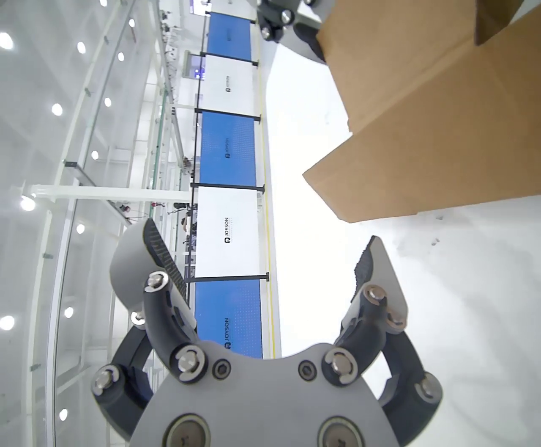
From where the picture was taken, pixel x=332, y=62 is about 6.1 in away.
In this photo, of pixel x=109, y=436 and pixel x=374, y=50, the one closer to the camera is pixel x=374, y=50.
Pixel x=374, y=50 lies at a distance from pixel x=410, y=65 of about 1.2 in.
